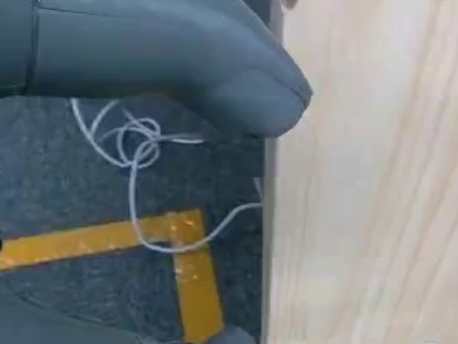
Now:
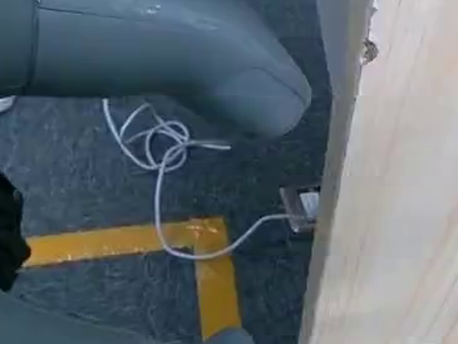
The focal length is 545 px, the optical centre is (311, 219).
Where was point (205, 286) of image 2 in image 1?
[184, 279]
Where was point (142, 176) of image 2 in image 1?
[115, 173]
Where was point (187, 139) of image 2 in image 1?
[158, 135]
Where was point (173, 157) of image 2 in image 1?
[146, 153]
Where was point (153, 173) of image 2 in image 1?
[126, 170]
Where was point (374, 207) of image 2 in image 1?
[314, 157]
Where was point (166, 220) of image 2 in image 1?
[142, 215]
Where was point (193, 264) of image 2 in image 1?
[172, 257]
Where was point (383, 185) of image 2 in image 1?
[319, 134]
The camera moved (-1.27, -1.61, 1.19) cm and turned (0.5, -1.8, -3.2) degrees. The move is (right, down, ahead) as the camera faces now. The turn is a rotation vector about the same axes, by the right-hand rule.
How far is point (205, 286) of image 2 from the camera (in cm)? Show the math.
Match in image 1: (184, 279)
Lens distortion: small
With the camera's turn undone = (184, 279) rotated by (-0.5, 1.8, 3.2) degrees = (199, 277)
Parallax in y = 277 - 286 = -9 px, too small to triangulate
Depth by eye ≈ 88.3 cm
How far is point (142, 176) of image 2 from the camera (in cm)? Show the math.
Match in image 1: (115, 173)
Lens distortion: small
With the camera's turn undone = (115, 173) rotated by (-0.5, 1.8, 3.2) degrees = (137, 168)
Parallax in y = 168 - 176 = -8 px, too small to triangulate
Depth by eye ≈ 102.2 cm
